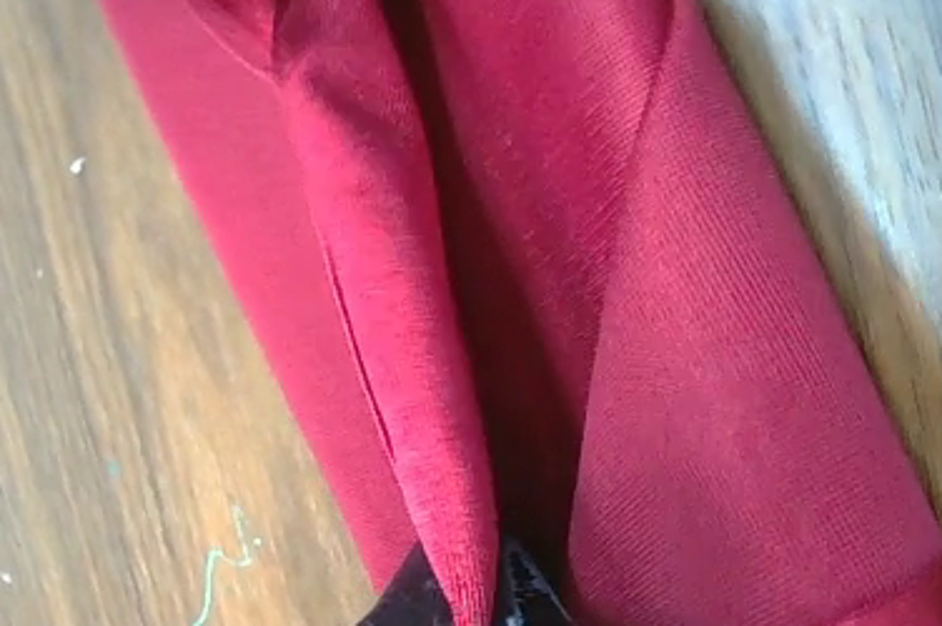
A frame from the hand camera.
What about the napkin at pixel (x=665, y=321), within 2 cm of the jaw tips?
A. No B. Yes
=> A. No
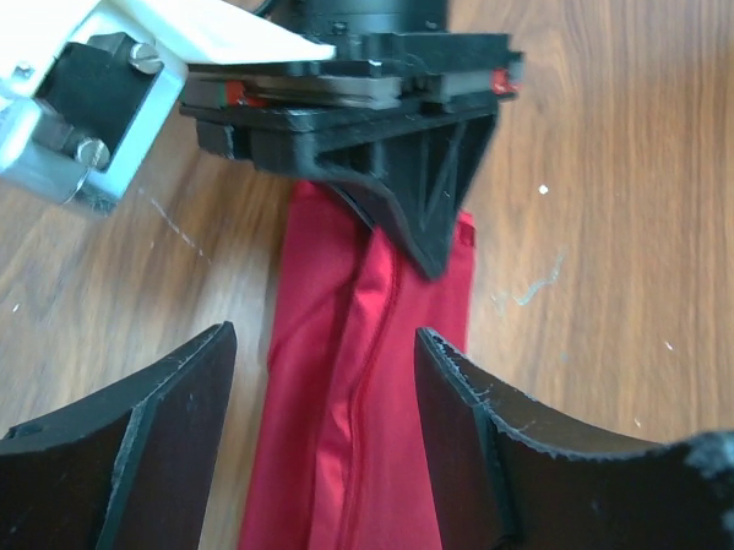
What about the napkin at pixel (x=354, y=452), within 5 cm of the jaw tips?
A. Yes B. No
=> B. No
